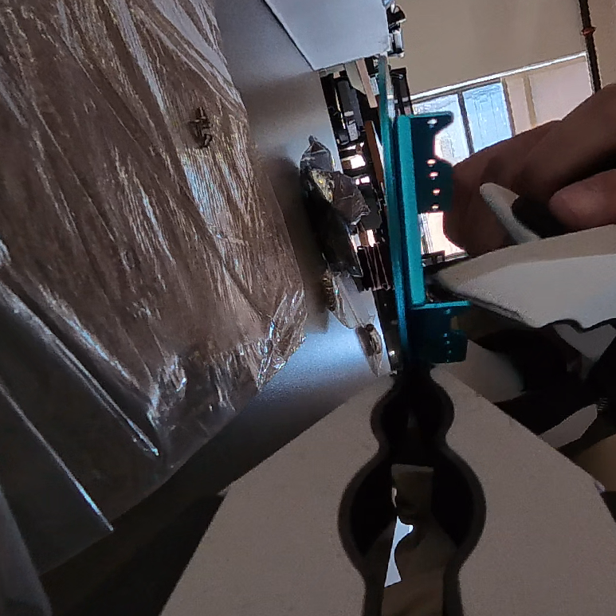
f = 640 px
1. The spot at pixel <32, 588> and the spot at pixel <371, 340>: which one is nearer to the camera?
1: the spot at pixel <371, 340> 2: the spot at pixel <32, 588>
2
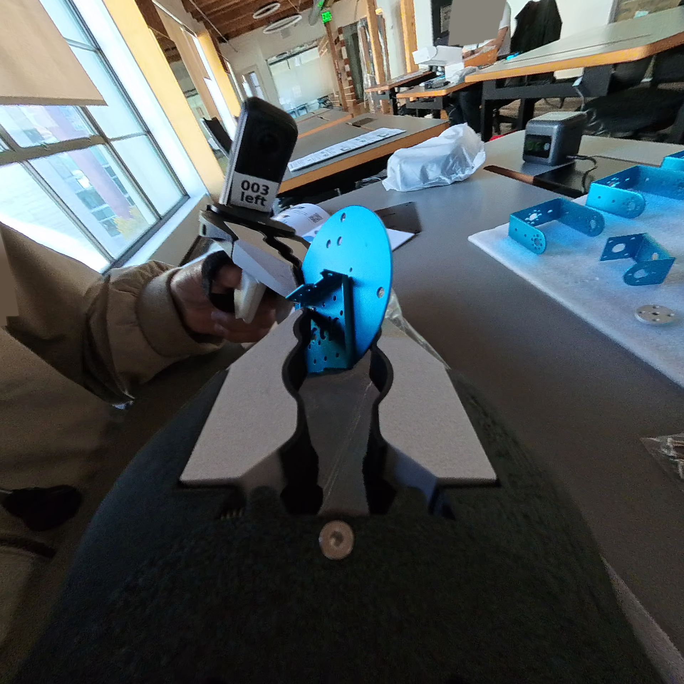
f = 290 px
2. The spot at pixel <679, 46> and the spot at pixel <35, 631>: which one is nearer to the camera?
1: the spot at pixel <35, 631> 2: the spot at pixel <679, 46>
1
